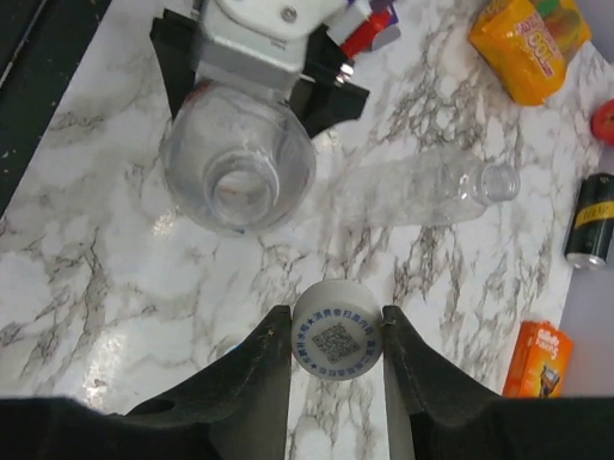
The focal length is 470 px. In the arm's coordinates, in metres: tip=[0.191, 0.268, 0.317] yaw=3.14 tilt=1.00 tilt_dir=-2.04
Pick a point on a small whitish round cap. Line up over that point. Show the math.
Small whitish round cap: at (337, 313)
Spot straight below the gripper: (338, 317)
Error right in the picture: about -0.008 m
Error up in the picture: about 0.003 m
Picture right, in the arm's axes = (cos(yaw), sin(yaw)) = (cos(3.14), sin(3.14)) = (-1.000, 0.002)
Picture up, in the arm's axes = (-sin(yaw), cos(yaw)) = (-0.002, -1.000)
Move = error right * picture right + error up * picture up = -0.008 * (-1.000, 0.002) + 0.003 * (-0.002, -1.000) = (0.008, -0.003) m
Target = tip + move = (0.191, 0.268) + (0.008, -0.003) = (0.199, 0.265) m
Distance to move = sqrt(0.008^2 + (-0.003)^2) = 0.009 m
Already lined up (within 0.02 m)? 0.009 < 0.02, so yes
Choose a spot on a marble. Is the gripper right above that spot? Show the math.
Marble: at (106, 298)
Spot straight below the gripper: (338, 317)
Error right in the picture: about -0.032 m
Error up in the picture: about -0.018 m (measured in the arm's xy plane; from this camera angle, the point appears above the landing spot)
Picture right, in the arm's axes = (cos(yaw), sin(yaw)) = (cos(3.14), sin(3.14)) = (-1.000, 0.002)
Picture up, in the arm's axes = (-sin(yaw), cos(yaw)) = (-0.002, -1.000)
Move = error right * picture right + error up * picture up = -0.032 * (-1.000, 0.002) + (-0.018) * (-0.002, -1.000) = (0.032, 0.018) m
Target = tip + move = (0.191, 0.268) + (0.032, 0.018) = (0.223, 0.286) m
Distance to move = sqrt(0.032^2 + 0.018^2) = 0.037 m
Lined up (within 0.02 m)? 0.037 >= 0.02, so no
